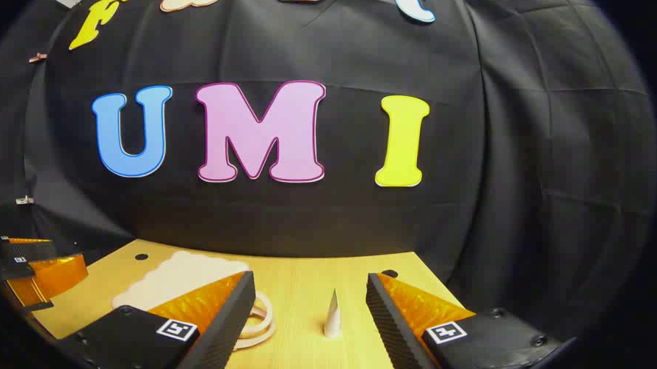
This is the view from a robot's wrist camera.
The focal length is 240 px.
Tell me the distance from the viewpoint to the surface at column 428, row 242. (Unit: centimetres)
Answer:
81.3
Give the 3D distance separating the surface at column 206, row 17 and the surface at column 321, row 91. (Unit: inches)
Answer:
18.6
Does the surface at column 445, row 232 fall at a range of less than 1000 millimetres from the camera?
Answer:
yep
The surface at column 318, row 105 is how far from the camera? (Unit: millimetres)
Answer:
616
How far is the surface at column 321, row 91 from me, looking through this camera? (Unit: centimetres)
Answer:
60.4
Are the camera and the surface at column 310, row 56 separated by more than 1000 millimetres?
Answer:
nope
